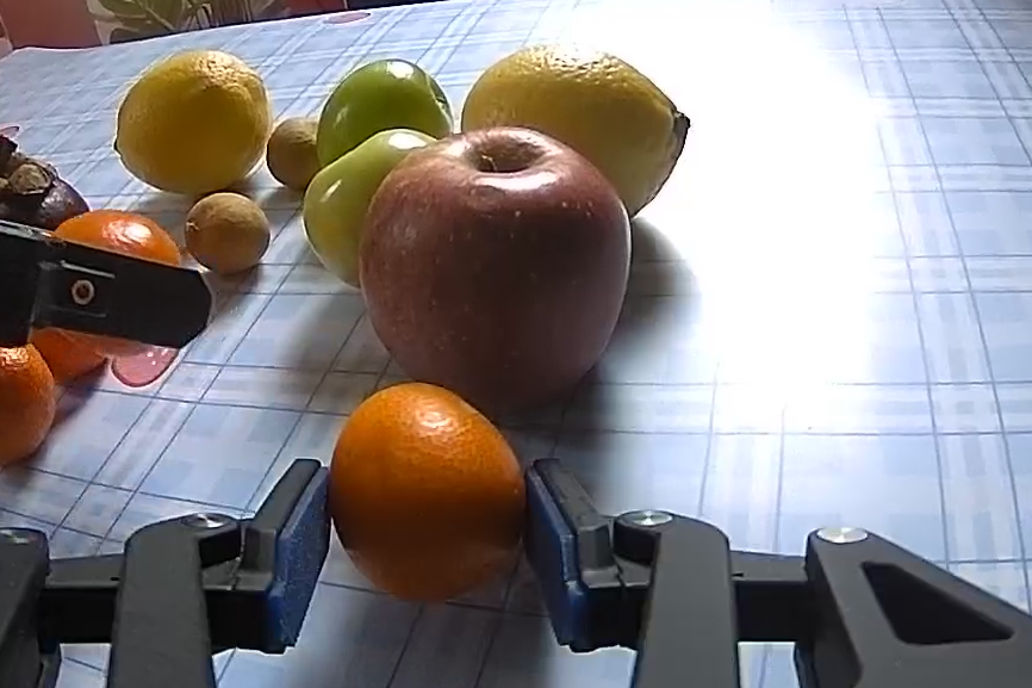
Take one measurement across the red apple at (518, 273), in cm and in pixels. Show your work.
Physical size ≈ 5.5 cm
Opposite edges: (369, 209), (618, 317)
Size in pixels = √((618 − 369)² + (317 − 209)²) = 271 px
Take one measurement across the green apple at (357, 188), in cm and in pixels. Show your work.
Physical size ≈ 3.8 cm
Opposite edges: (320, 259), (390, 128)
Size in pixels = √((390 − 320)² + (259 − 128)²) = 149 px
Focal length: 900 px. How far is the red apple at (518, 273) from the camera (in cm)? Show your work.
Distance from the camera = focal length × physical size ÷ size in pixels = 900 × 5.5 ÷ 271 = 18.3 cm
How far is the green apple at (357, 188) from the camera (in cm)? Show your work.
Distance from the camera = focal length × physical size ÷ size in pixels = 900 × 3.8 ÷ 149 = 23.0 cm
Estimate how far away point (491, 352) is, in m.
0.172
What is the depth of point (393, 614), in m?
0.152
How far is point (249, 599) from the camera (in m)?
0.088
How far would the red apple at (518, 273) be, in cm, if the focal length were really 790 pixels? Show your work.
Distance from the camera = focal length × physical size ÷ size in pixels = 790 × 5.5 ÷ 271 = 16.0 cm
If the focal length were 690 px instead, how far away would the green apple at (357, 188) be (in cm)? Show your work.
Distance from the camera = focal length × physical size ÷ size in pixels = 690 × 3.8 ÷ 149 = 17.6 cm
